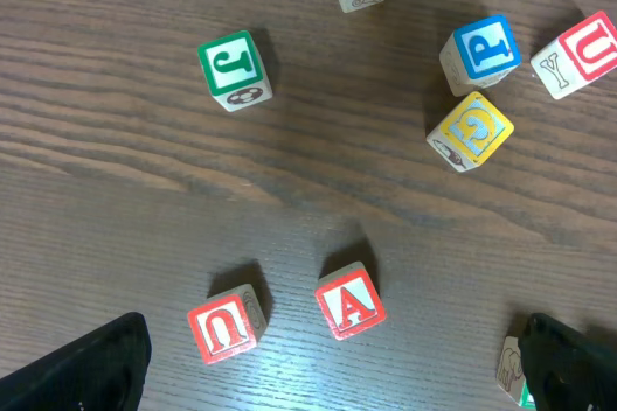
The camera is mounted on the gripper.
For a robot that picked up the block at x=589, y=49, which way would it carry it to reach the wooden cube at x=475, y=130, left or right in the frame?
left
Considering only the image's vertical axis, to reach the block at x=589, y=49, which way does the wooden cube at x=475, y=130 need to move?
up
